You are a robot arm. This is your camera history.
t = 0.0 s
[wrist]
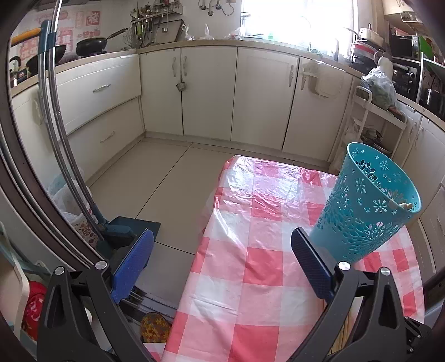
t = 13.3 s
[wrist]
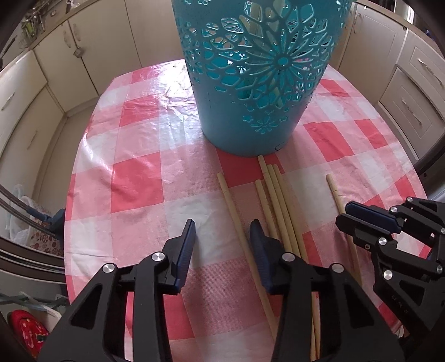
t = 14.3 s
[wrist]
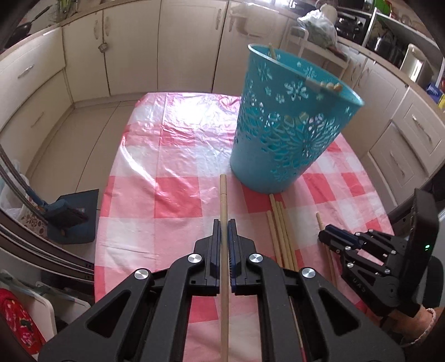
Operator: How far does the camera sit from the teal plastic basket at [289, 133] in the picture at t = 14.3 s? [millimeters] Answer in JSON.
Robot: {"result_mm": 133}
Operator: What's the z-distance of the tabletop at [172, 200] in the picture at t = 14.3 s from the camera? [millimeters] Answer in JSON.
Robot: {"result_mm": 191}
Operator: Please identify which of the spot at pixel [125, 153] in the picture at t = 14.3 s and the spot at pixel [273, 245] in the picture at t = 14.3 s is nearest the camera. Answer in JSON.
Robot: {"result": "spot at pixel [273, 245] in the picture at t = 14.3 s"}
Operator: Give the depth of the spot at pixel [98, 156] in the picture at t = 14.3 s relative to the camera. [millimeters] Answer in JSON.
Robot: {"result_mm": 703}
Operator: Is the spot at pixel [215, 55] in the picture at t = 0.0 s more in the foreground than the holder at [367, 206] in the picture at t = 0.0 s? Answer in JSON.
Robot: {"result": false}
